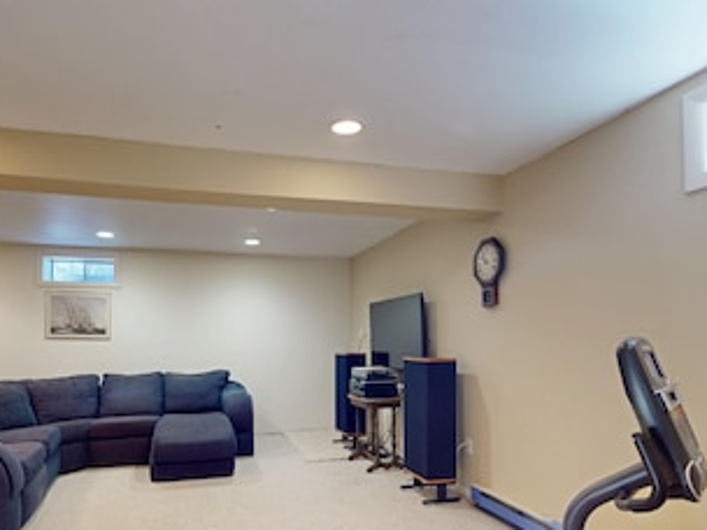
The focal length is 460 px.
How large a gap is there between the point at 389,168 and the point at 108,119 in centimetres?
168

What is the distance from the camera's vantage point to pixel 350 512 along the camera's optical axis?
3035mm

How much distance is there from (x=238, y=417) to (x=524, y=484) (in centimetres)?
258

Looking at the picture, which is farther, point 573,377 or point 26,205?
point 26,205

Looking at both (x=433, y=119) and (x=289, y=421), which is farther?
(x=289, y=421)

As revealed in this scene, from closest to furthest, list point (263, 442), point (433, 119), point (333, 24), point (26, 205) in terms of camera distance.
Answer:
point (333, 24) < point (433, 119) < point (26, 205) < point (263, 442)

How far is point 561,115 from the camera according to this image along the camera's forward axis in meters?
2.67

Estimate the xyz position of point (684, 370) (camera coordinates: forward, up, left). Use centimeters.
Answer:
(229, -51, -137)

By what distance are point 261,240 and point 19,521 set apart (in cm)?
341

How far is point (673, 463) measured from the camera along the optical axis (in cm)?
138

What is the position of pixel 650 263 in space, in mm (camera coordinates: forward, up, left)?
(2503, -49, -1306)

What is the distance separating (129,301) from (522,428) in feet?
13.8

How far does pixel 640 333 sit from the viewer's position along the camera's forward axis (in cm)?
247

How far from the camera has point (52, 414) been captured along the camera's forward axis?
153 inches

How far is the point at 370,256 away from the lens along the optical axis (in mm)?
5584

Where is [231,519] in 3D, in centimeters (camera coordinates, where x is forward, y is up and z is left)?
(274, -173, 85)

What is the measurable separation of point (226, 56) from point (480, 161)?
5.96 feet

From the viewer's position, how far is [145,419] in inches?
156

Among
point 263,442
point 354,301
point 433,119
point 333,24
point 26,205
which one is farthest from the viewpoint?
point 354,301

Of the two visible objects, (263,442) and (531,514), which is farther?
(263,442)

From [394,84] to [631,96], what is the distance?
1.12 meters

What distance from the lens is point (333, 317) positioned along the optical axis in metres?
6.04

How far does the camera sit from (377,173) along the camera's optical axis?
10.1ft
